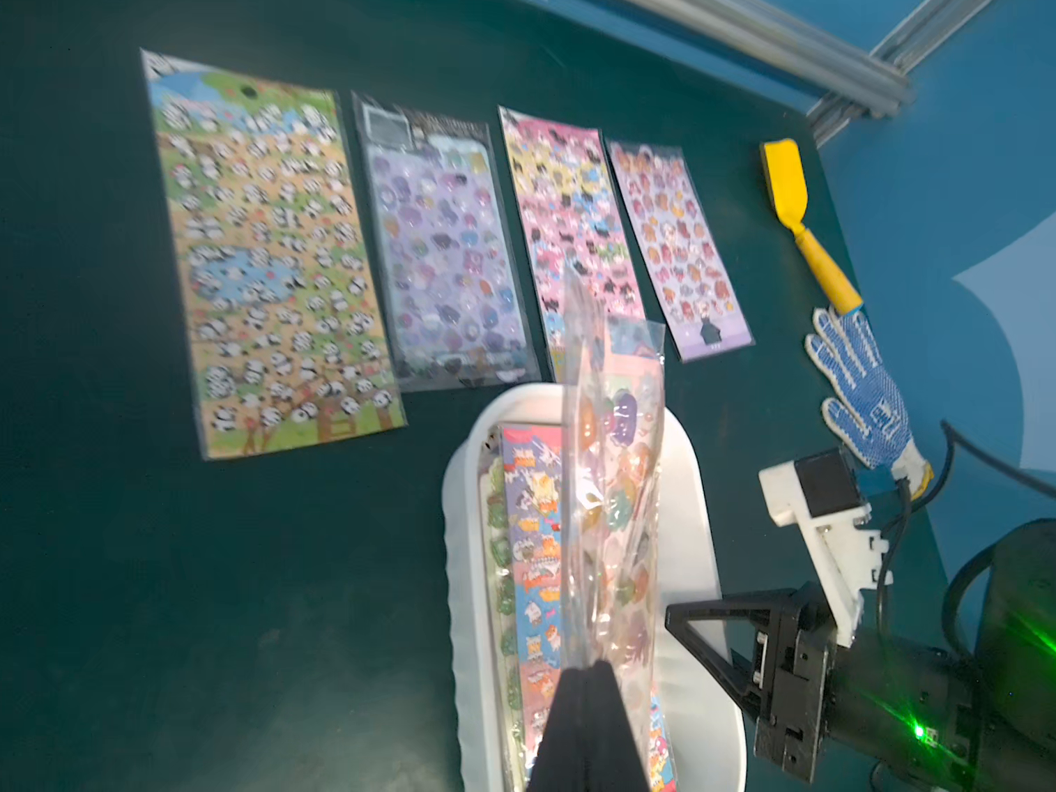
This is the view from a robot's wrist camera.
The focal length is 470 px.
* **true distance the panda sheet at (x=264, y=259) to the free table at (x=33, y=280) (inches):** 4
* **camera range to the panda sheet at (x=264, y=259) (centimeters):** 27
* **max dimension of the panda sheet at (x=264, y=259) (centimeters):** 22
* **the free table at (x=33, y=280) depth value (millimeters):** 219
